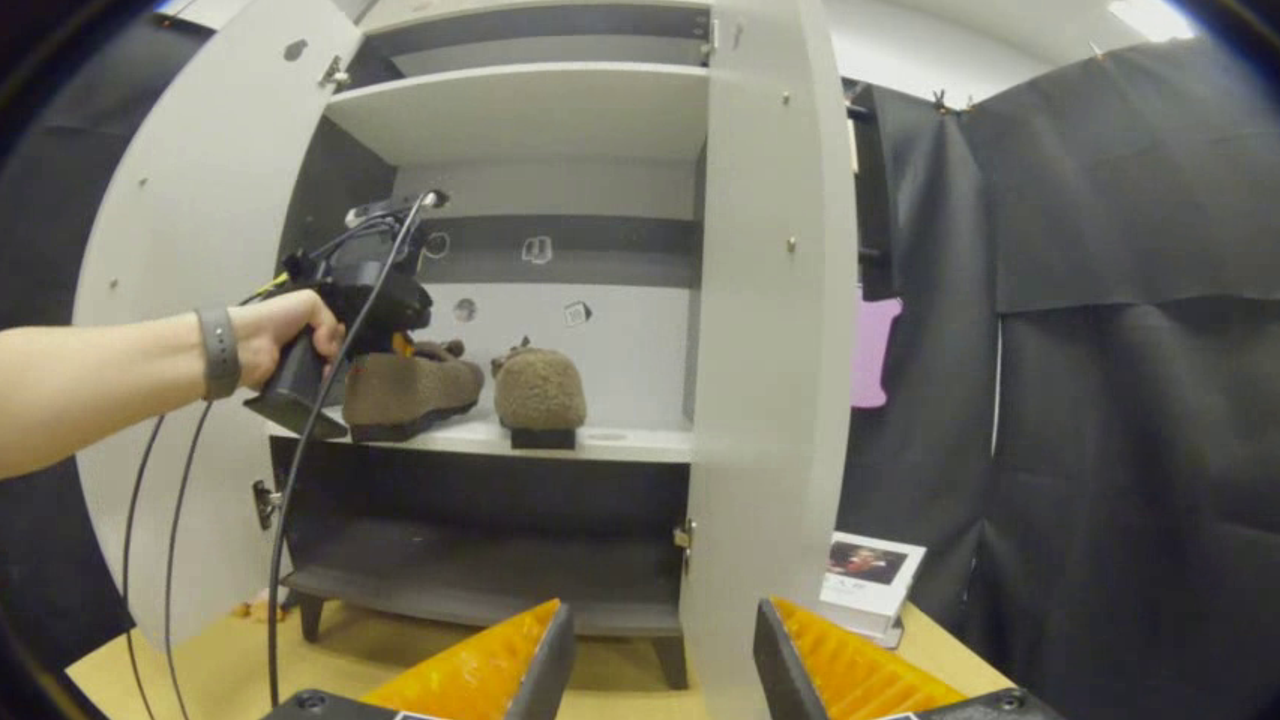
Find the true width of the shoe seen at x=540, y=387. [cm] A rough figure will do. 7
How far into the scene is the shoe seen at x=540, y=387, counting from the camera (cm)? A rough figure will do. 36
